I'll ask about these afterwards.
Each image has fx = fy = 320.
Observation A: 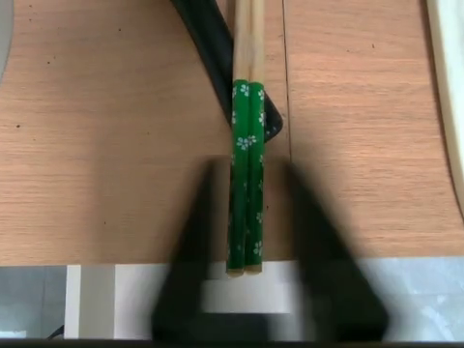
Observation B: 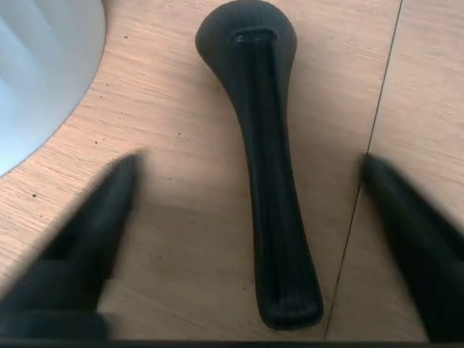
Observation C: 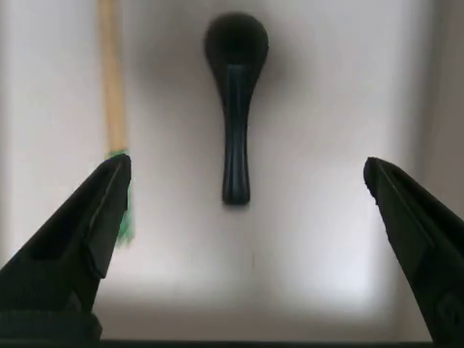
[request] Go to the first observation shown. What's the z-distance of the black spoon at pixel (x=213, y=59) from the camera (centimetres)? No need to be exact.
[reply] 16 centimeters.
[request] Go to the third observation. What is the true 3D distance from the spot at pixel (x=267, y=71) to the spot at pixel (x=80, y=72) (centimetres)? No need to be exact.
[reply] 15 centimeters.
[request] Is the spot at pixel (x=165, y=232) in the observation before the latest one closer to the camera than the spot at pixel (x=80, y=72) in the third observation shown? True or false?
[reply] True.
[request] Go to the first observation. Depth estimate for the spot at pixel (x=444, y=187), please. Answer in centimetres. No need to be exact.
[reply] 17 centimeters.
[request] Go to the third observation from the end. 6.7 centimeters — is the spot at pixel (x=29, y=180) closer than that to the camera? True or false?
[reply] False.
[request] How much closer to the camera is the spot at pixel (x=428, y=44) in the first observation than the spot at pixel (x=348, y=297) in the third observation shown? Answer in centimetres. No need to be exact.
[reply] 8 centimeters.
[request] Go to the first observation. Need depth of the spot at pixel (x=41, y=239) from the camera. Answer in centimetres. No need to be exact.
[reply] 15 centimeters.
